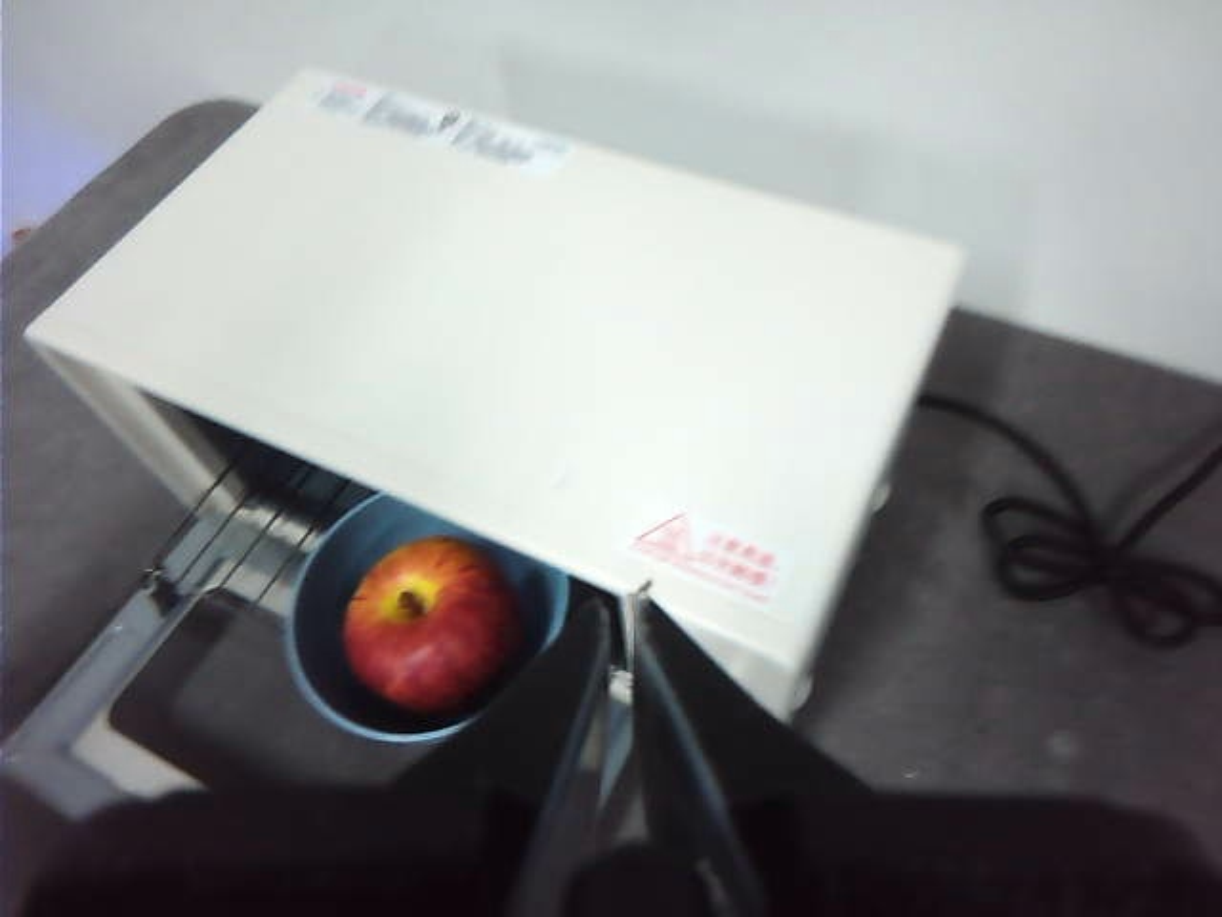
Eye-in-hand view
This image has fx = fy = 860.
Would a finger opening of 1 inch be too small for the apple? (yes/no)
Yes.
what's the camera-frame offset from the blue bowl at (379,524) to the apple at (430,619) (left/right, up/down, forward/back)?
Right by 1.4 inches, down by 1.4 inches, back by 1.8 inches.
